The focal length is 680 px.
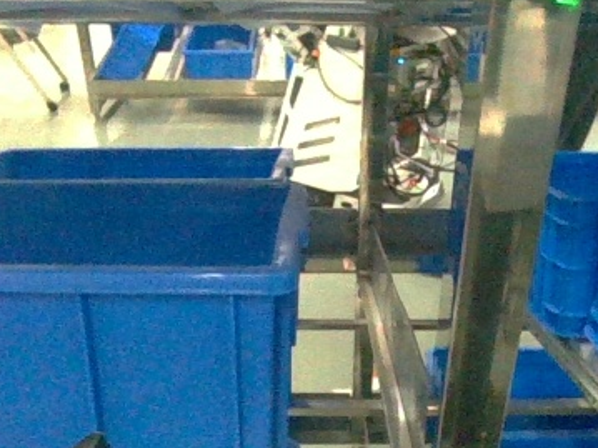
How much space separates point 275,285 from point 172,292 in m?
0.064

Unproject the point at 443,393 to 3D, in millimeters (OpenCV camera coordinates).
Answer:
(82, 97, 373)

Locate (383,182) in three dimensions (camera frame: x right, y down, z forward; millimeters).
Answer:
(133, -64, 1064)

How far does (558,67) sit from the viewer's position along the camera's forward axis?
28.6 centimetres

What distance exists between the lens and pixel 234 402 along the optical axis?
45.6cm

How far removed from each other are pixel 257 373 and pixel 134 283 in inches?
4.07

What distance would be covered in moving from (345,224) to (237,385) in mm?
694

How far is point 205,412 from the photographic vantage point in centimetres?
46.6

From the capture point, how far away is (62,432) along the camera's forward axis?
48.1 centimetres

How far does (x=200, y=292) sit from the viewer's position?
0.418 m

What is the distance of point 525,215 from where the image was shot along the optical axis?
320 millimetres

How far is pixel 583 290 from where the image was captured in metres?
0.703

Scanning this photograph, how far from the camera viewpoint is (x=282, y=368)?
1.541 ft

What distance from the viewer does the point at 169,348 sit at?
1.479 feet

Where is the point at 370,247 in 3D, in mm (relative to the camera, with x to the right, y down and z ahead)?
(112, 37, 1049)

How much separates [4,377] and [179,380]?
0.397 feet

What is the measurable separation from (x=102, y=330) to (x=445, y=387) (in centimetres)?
22.8
